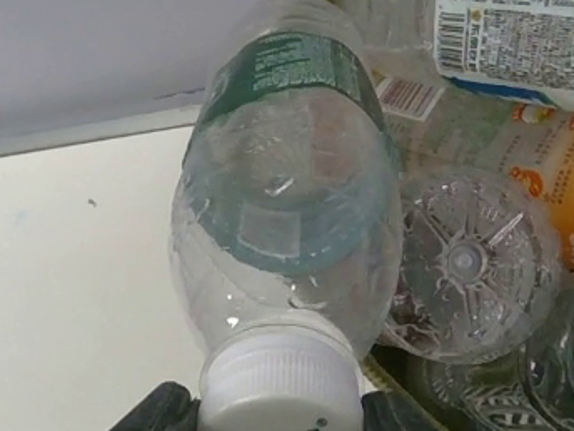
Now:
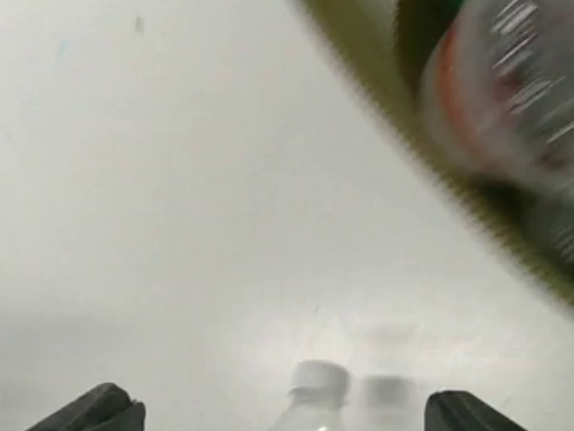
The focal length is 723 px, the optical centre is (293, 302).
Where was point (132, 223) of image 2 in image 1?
[77, 374]
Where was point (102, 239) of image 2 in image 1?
[47, 389]
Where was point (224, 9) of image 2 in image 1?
[167, 193]
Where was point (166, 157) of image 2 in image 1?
[111, 317]
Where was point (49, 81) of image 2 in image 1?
[5, 246]
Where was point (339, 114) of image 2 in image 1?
hidden
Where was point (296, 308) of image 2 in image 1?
out of view
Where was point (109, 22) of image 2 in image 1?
[64, 199]
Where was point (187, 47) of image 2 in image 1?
[134, 223]
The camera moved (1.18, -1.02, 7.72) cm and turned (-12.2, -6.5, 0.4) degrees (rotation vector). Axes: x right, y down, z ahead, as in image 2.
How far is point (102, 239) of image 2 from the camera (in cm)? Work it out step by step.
Same point in image 1: (47, 389)
Lens distortion: small
Without the rotation = (47, 389) rotated by (12.2, 6.5, -0.4) degrees = (136, 235)
Parallax in x = 136 − 102 = 34 px
Pixels from centre = 136 − 293 = -157 px
Depth = (focal length × move right − pixels from centre × move ahead) ÷ parallax = (723 × 1.18 − (-157) × 7.72) ÷ 34 = (853.14 − (-1212.04)) ÷ 34 = 2065.18 ÷ 34 = 60.7 cm
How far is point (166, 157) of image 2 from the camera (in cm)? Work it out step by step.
Same point in image 1: (111, 317)
Lens distortion: small
Without the rotation = (111, 317) rotated by (12.2, 6.5, -0.4) degrees = (194, 164)
Parallax in x = 194 − 166 = 28 px
Pixels from centre = 194 − 293 = -99 px
Depth = (focal length × move right − pixels from centre × move ahead) ÷ parallax = (723 × 1.18 − (-99) × 7.72) ÷ 28 = (853.14 − (-764.28)) ÷ 28 = 1617.42 ÷ 28 = 57.8 cm
